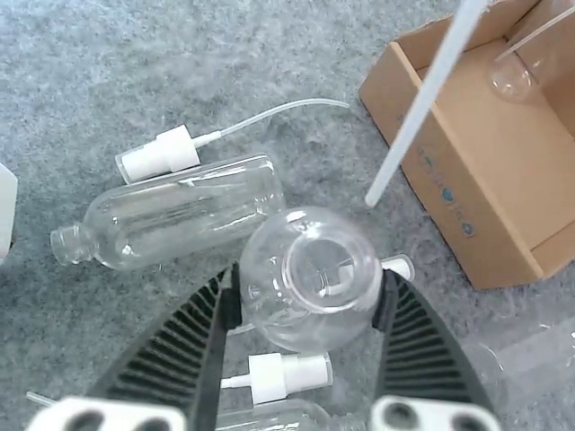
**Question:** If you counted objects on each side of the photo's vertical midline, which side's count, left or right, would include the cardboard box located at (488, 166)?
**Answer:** right

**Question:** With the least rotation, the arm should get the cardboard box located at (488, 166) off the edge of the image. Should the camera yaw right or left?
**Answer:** left

